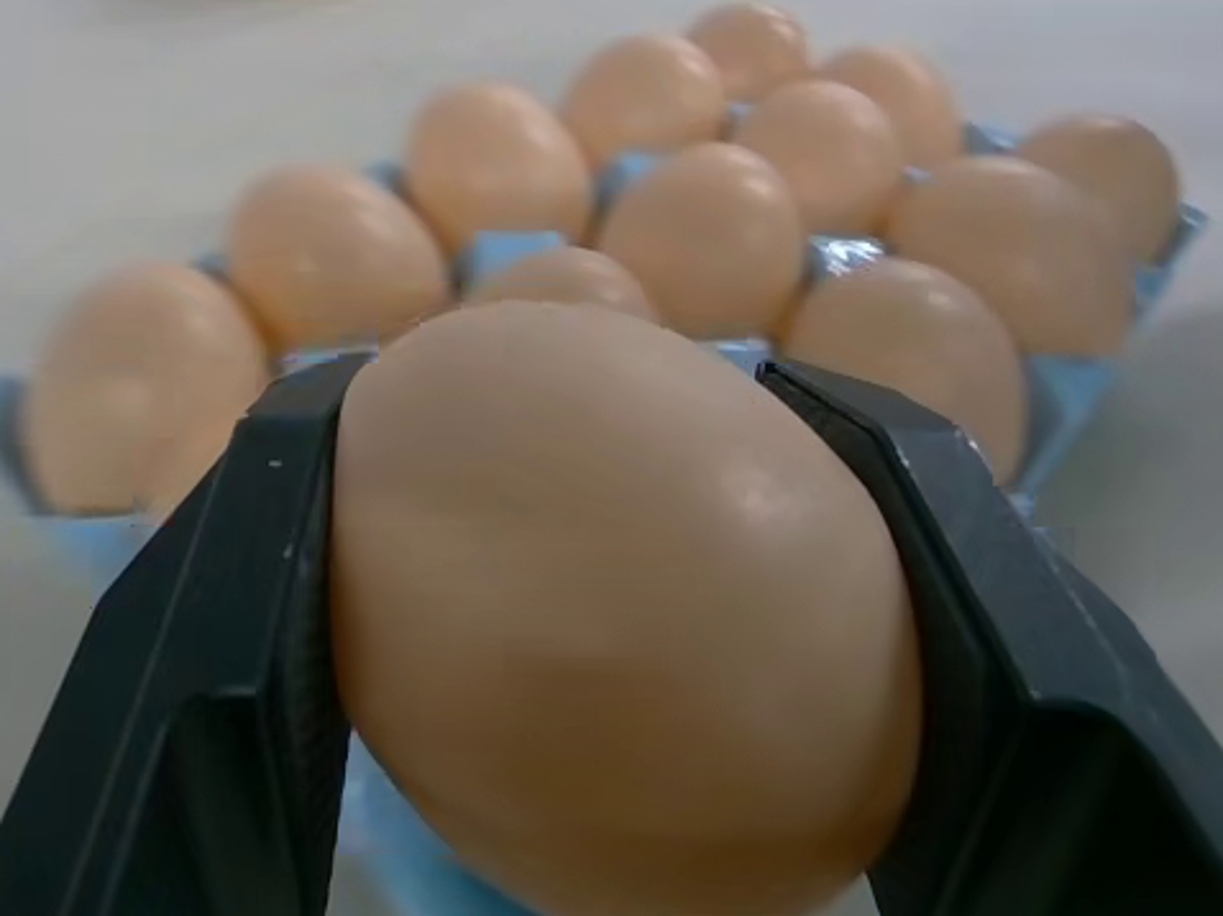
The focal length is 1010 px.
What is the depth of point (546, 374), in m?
0.075
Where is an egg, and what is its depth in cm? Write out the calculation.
Location: (623, 630)
Opposite edges: (333, 619), (912, 619)
Span in pixels = 912 - 333 = 579 px
Actual span: about 4.0 cm
Distance = focal length * actual span / span in pixels = 1010 * 4.0 / 579 = 7.0 cm
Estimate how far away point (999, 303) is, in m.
0.191
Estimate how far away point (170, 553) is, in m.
0.067
